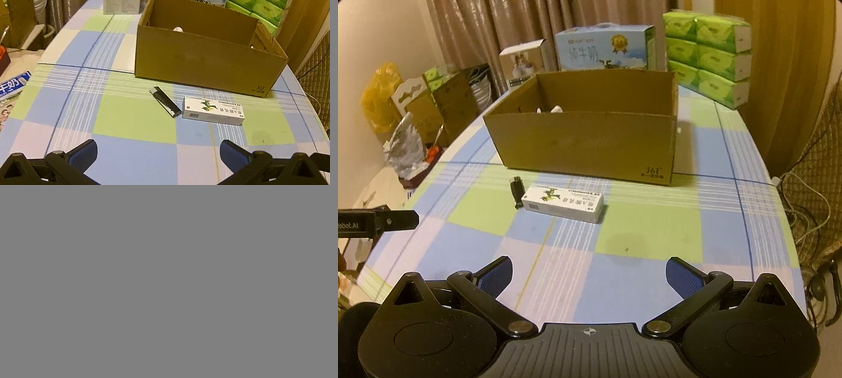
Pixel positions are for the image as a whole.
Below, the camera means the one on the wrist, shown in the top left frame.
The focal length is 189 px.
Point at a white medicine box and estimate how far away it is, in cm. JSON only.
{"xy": [212, 110], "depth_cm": 35.2}
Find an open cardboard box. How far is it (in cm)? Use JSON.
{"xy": [205, 66], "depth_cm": 38.3}
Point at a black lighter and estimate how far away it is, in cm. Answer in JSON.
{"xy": [165, 105], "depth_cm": 37.0}
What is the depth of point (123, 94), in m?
0.384
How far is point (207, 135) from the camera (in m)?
0.340
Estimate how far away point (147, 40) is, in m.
0.348
